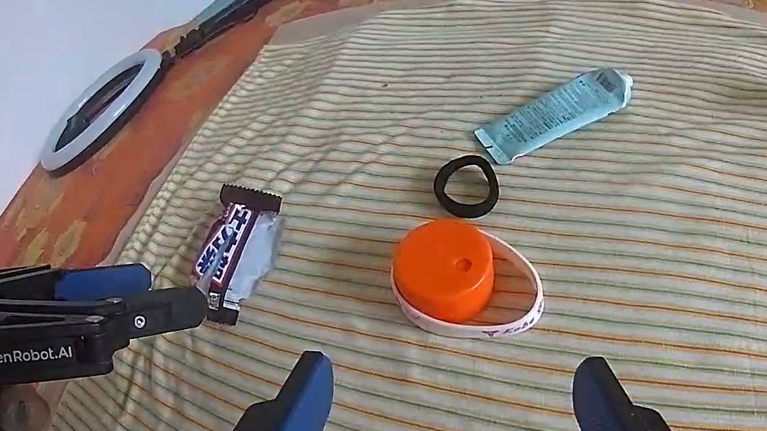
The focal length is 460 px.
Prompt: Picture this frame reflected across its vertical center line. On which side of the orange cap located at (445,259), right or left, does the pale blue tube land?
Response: left

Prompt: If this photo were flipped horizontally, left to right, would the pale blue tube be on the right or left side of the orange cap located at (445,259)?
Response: left

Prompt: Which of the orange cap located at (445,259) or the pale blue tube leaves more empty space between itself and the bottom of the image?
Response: the pale blue tube

